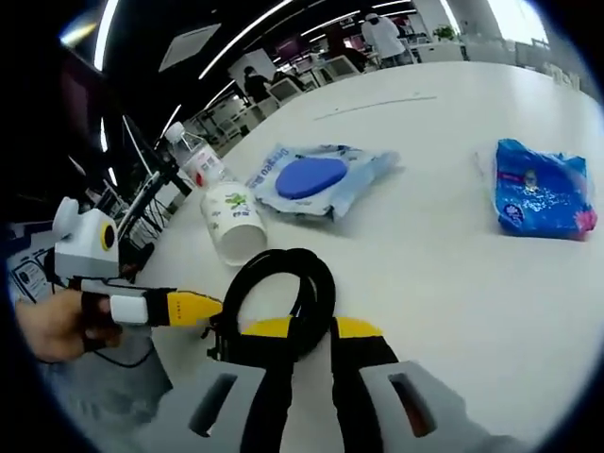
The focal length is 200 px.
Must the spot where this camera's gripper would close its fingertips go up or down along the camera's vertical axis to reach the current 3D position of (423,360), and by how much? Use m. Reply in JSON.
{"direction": "down", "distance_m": 0.018}

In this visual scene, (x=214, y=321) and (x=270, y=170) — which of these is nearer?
(x=214, y=321)

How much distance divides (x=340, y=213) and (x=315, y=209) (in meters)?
0.03

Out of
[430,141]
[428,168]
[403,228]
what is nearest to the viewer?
[403,228]

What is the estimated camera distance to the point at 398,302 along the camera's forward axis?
0.364 feet

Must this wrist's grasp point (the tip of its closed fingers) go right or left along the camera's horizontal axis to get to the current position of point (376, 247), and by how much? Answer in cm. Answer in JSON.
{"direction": "right", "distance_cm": 3.8}

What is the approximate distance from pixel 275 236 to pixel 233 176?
0.578 feet

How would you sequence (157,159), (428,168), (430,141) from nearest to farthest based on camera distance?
(428,168) < (430,141) < (157,159)

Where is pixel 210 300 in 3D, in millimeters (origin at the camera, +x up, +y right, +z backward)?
(-60, -85, -146)

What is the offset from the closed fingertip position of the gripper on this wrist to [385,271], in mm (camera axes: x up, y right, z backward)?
(26, 41, -2)

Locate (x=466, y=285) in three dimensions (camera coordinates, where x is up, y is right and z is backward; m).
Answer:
(-0.035, 0.097, -0.093)

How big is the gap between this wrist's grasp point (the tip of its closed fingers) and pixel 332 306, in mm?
5

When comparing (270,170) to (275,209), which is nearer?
(275,209)

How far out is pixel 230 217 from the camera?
0.18 meters

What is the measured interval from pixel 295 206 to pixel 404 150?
0.473ft

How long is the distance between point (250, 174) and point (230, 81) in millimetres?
5830

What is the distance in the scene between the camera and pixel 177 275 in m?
0.28

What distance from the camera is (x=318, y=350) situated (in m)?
0.12

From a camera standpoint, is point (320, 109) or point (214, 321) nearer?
point (214, 321)

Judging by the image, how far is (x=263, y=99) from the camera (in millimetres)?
2936

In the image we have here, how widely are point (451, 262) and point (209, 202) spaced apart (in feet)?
0.76

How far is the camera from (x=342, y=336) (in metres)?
0.08

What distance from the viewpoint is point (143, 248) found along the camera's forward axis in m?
0.48

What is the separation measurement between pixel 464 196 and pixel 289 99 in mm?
3094

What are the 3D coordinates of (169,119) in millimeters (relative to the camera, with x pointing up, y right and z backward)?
(3073, -3937, -3854)

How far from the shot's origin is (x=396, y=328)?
0.331 ft

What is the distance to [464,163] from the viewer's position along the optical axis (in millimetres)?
148
